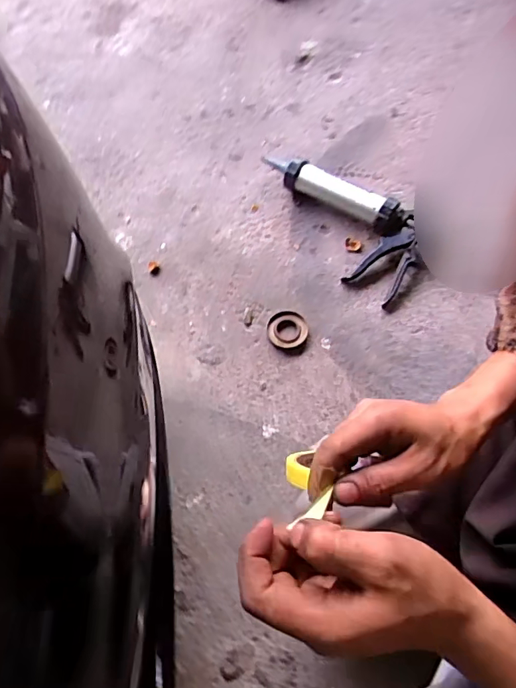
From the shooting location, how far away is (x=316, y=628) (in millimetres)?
238

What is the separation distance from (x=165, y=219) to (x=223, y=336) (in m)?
0.31

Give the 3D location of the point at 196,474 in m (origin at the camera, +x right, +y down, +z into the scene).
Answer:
(-0.102, 0.217, 0.796)

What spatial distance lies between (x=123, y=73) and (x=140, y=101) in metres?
0.11

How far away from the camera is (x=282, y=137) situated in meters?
1.10

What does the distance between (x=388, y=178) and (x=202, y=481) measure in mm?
726

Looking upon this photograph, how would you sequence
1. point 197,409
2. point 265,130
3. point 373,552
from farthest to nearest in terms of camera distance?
point 265,130
point 197,409
point 373,552

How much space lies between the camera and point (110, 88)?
121.6 centimetres

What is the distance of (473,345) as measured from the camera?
85.7cm

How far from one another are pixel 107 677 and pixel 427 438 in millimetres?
543

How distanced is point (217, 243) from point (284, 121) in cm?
36.5

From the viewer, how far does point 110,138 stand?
3.765 ft

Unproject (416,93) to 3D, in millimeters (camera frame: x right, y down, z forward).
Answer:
(369, -583, 1127)

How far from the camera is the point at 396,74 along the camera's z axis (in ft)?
3.77

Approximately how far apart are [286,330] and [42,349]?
455mm

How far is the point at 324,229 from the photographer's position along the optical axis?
993 millimetres

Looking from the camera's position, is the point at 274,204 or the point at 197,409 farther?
the point at 274,204

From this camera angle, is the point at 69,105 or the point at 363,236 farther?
the point at 69,105

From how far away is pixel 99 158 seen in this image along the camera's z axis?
1119mm

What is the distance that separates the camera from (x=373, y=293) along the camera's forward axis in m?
0.93

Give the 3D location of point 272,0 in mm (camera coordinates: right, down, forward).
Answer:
(38, -924, 1304)

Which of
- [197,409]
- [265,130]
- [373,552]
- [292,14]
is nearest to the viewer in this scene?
[373,552]

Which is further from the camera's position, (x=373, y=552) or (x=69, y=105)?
(x=69, y=105)
